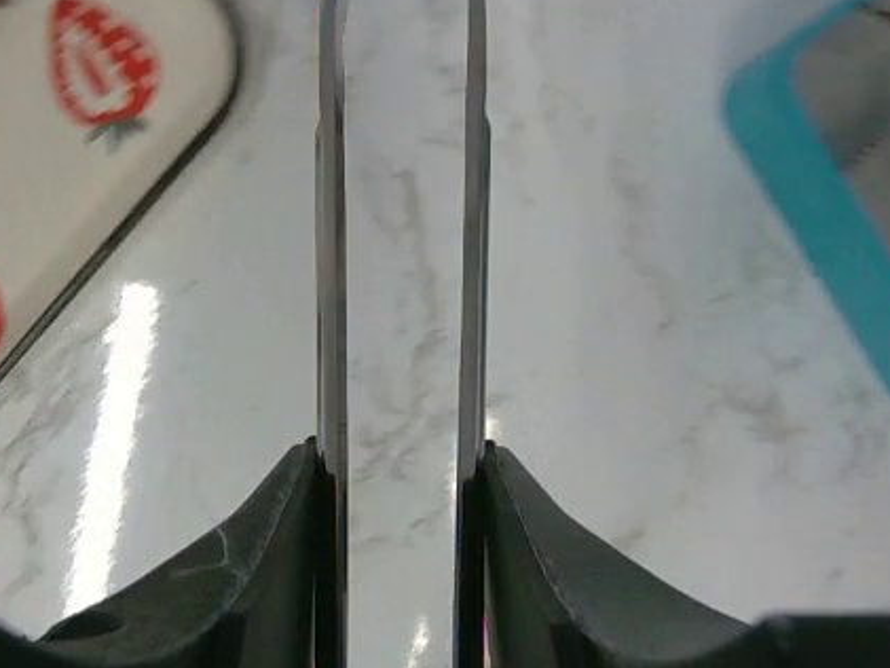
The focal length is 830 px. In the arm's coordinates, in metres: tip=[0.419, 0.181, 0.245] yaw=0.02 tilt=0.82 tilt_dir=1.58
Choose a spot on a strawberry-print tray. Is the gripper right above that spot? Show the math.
Strawberry-print tray: pixel (41, 119)
Going straight down, the gripper lands at: (394, 370)
Offset right in the image ≈ -0.156 m
Offset up in the image ≈ 0.112 m
Image right, in the arm's axes = (cos(yaw), sin(yaw)) = (cos(0.02), sin(0.02)) = (1.000, 0.020)
Image up, in the arm's axes = (-sin(yaw), cos(yaw)) = (-0.020, 1.000)
Move = offset right * image right + offset up * image up = -0.156 * (1.000, 0.020) + 0.112 * (-0.020, 1.000) = (-0.158, 0.109) m
New position = tip + move = (0.419, 0.181) + (-0.158, 0.109) = (0.261, 0.290) m
Distance to move = sqrt((-0.158)^2 + 0.109^2) = 0.192 m
Lined up (within 0.02 m)? 0.192 >= 0.02, so no
